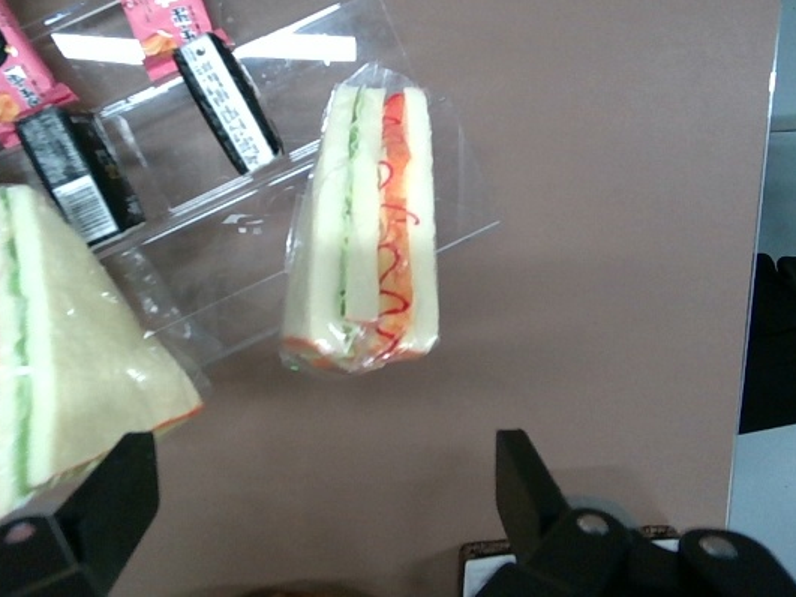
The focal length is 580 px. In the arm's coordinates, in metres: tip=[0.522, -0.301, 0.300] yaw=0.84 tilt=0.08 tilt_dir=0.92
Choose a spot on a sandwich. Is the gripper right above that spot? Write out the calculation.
Sandwich: pixel (56, 372)
Where the gripper would land: (329, 370)
Offset right in the picture ≈ -0.108 m
Offset up in the picture ≈ -0.005 m
Picture right, in the arm's axes = (cos(yaw), sin(yaw)) = (cos(0.84), sin(0.84)) = (0.667, 0.745)
Picture up, in the arm's axes = (-sin(yaw), cos(yaw)) = (-0.745, 0.667)
Move = offset right × picture right + offset up × picture up = -0.108 × (0.667, 0.745) + (-0.005) × (-0.745, 0.667) = (-0.068, -0.084) m
Goal = tip + move = (0.522, -0.301) + (-0.068, -0.084) = (0.454, -0.385) m
Length of the move = √((-0.068)² + (-0.084)²) = 0.108 m
Lined up (within 0.02 m)? 0.108 ≥ 0.02, so no
